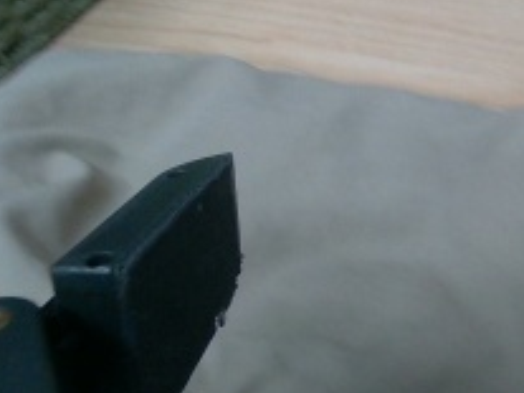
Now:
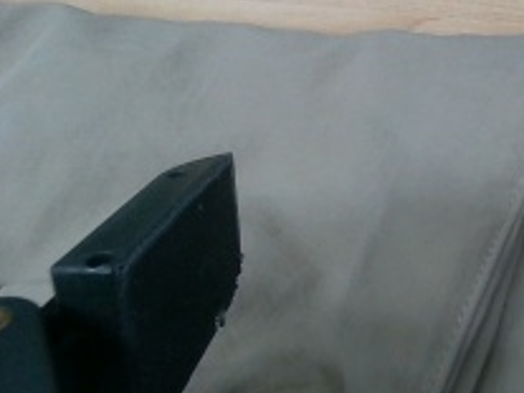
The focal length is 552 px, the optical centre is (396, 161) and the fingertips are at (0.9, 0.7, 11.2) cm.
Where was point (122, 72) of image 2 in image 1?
[292, 129]
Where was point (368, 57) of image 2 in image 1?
out of view
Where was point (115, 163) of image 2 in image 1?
[293, 218]
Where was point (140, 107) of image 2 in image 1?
[312, 165]
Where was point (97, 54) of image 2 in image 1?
[267, 109]
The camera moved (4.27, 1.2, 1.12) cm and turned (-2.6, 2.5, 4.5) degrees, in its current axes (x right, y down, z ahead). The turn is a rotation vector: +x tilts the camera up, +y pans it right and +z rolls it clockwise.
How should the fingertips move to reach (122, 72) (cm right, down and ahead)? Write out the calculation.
Same point in image 1: (292, 129)
Lens distortion: small
Without the rotation = (292, 129) rotated by (2.6, -2.5, -4.5) degrees = (263, 113)
Parallax in x = 263 - 122 = 141 px
Pixels from centre = 263 - 396 = -133 px
Depth = (focal length · move right - pixels from centre · move ahead) / parallax = (552 · 4.27 - (-133) · 1.12) / 141 = (2357.04 - (-148.96)) / 141 = 2506 / 141 = 17.8 cm
Right of the camera = (x - centre x) · depth / focal length = (122 - 396) · 17.8 / 552 = -8.8 cm
Down from the camera = (y - centre y) · depth / focal length = (72 - 161) · 17.8 / 552 = -2.9 cm
From the fingertips = (right, down, depth) - fingertips = (-8.8, -2.9, 17.8) - (0.9, 0.7, 11.2) = (-9.7, -3.6, 6.6) cm
Is that point where the fingertips would close? no
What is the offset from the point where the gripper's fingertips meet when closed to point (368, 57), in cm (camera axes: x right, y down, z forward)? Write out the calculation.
Same point in image 1: out of view, so can't triangulate
Depth by eye ≈ 17.0 cm
Right of the camera = (x - centre x) · depth / focal length = (368 - 396) · 17.0 / 552 = -0.9 cm
Down from the camera = (y - centre y) · depth / focal length = (57 - 161) · 17.0 / 552 = -3.2 cm
From the fingertips = (right, down, depth) - fingertips = (-0.9, -3.2, 17.0) - (0.9, 0.7, 11.2) = (-1.8, -3.9, 5.8) cm
Is that point where the fingertips would close? no
